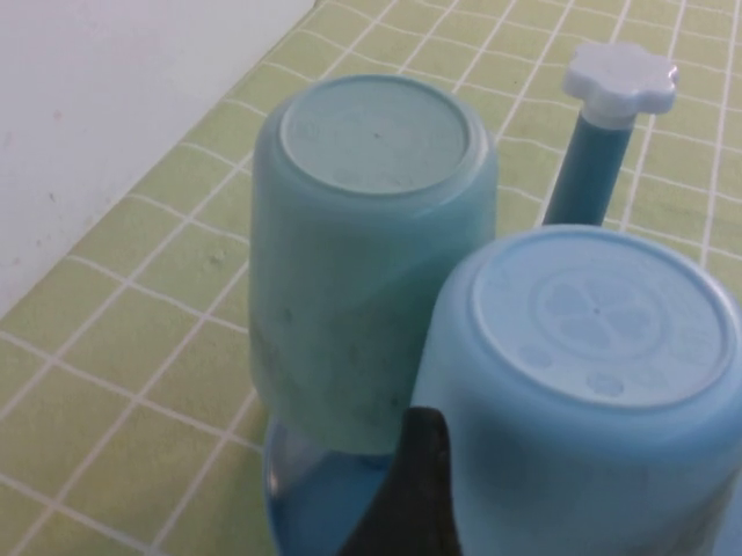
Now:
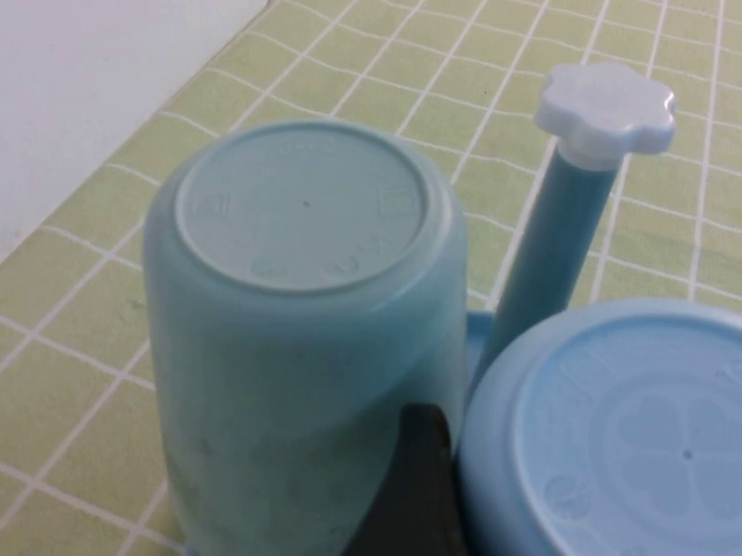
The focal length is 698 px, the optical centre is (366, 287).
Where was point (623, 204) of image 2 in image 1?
[642, 180]
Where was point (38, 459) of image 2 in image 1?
[140, 380]
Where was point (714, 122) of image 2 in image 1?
[728, 108]
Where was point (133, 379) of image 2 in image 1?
[214, 319]
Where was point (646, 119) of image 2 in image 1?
[650, 85]
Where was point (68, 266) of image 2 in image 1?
[154, 228]
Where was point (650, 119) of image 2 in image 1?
[654, 85]
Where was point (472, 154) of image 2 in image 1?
[504, 136]
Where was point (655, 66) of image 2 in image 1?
[673, 59]
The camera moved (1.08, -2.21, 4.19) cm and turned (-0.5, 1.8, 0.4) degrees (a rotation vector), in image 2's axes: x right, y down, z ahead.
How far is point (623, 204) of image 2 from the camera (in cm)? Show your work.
In image 1: (642, 180)
Lens distortion: small
With the camera's turn undone = (642, 180) rotated by (0.5, -1.8, -0.4) degrees = (617, 173)
Shift in y = 173 − 204 = -31 px
Pixels from centre = 173 − 287 = -114 px
Depth = (focal length × move down − pixels from centre × move ahead) / shift = (698 × (-2.21) − (-114) × 4.19) / (-31) = (-1542.58 − (-477.66)) / (-31) = -1064.92 / (-31) = 34.4 cm
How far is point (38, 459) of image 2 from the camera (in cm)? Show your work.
In image 1: (140, 380)
Lens distortion: small
With the camera's turn undone = (140, 380) rotated by (0.5, -1.8, -0.4) degrees = (116, 376)
Shift in y = 376 − 459 = -83 px
Pixels from centre = 376 − 287 = 89 px
Depth = (focal length × move down − pixels from centre × move ahead) / shift = (698 × (-2.21) − 89 × 4.19) / (-83) = (-1542.58 − 372.91) / (-83) = -1915.49 / (-83) = 23.1 cm
